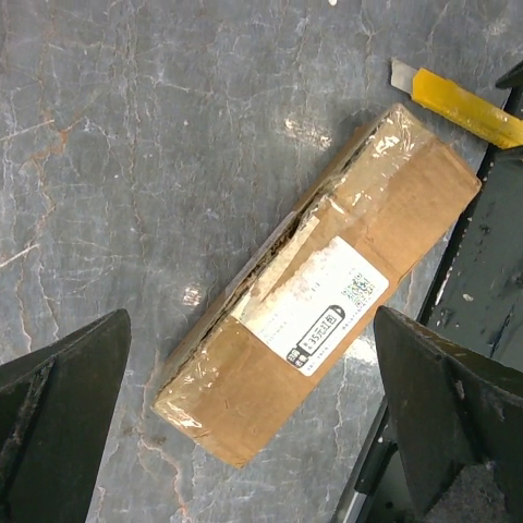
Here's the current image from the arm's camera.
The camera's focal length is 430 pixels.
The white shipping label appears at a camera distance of 0.251 meters.
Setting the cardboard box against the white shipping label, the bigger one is the cardboard box.
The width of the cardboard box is 0.077 meters.
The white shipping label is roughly 0.048 meters across.
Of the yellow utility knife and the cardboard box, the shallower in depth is the cardboard box.
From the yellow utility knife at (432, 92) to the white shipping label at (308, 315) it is 0.189 meters.
